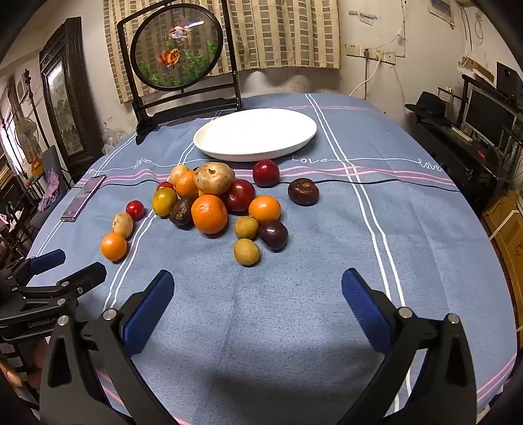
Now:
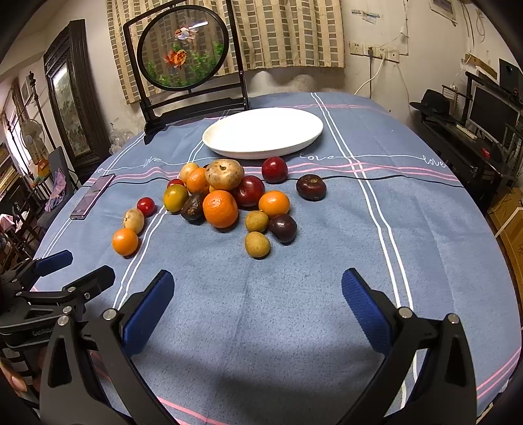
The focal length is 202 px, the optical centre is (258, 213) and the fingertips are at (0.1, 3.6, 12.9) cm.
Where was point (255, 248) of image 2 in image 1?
[244, 256]
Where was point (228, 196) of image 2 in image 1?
[217, 201]
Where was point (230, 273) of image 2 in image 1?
[219, 281]
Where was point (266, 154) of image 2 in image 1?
[258, 156]
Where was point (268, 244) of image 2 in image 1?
[258, 252]
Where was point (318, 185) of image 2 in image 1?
[311, 189]
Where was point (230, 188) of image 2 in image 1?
[219, 192]
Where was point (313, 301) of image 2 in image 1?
[305, 311]
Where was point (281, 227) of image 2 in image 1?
[272, 234]
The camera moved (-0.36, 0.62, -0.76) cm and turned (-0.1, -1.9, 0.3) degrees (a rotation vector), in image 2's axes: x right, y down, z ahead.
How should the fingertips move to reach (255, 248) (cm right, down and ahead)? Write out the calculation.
Match in image 1: (244, 256)
Lens distortion: small
Without the rotation = (244, 256) rotated by (0.1, 1.9, -0.3) degrees = (251, 256)
Parallax in y = 256 - 248 = 8 px, too small to triangulate
Depth ≈ 20.2 cm
Right of the camera = (x - centre x) · depth / focal length = (255 - 258) · 20.2 / 202 = -0.3 cm
Down from the camera = (y - centre y) · depth / focal length = (248 - 213) · 20.2 / 202 = 3.5 cm
Offset = (right, down, depth) - fingertips = (-0.3, 3.5, 20.2) - (0.1, 3.6, 12.9) = (-0.4, -0.1, 7.3) cm
Between the fingers? no
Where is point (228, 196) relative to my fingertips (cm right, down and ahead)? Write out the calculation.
Match in image 1: (217, 201)
Lens distortion: small
Without the rotation = (217, 201) rotated by (0.1, 1.9, -0.3) degrees = (224, 201)
Parallax in y = 201 - 196 = 5 px, too small to triangulate
Depth ≈ 23.6 cm
Right of the camera = (x - centre x) · depth / focal length = (228 - 258) · 23.6 / 202 = -3.5 cm
Down from the camera = (y - centre y) · depth / focal length = (196 - 213) · 23.6 / 202 = -2.0 cm
Offset = (right, down, depth) - fingertips = (-3.5, -2.0, 23.6) - (0.1, 3.6, 12.9) = (-3.6, -5.6, 10.7) cm
Between the fingers? no
